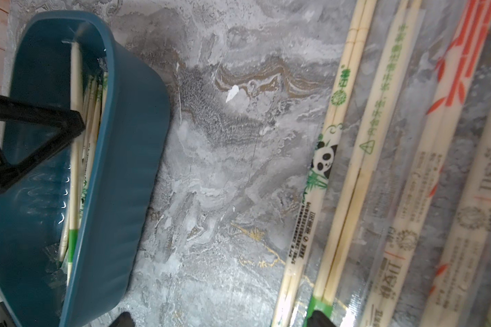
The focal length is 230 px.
If you stood beside the camera facing the same way as the lens, which side is the shallow dark teal plastic tray located at (27, 225) on, right or left?
Answer: left
Which side should I shove the shallow dark teal plastic tray located at (27, 225) from, left or right, so it slides out of the frame across the closer side edge?
Answer: right
Coming at the panda located at (323, 155) from the side nearest the gripper: is that from the right or left in the image?
Answer: left
